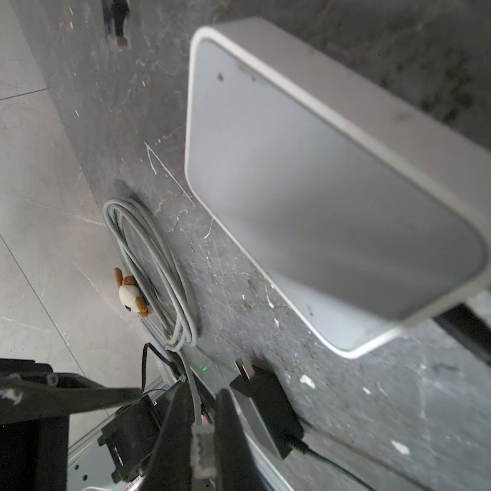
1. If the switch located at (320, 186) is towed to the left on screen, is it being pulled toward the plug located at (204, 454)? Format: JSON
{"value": "yes"}
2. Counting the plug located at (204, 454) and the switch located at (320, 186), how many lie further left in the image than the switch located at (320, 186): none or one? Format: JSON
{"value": "one"}
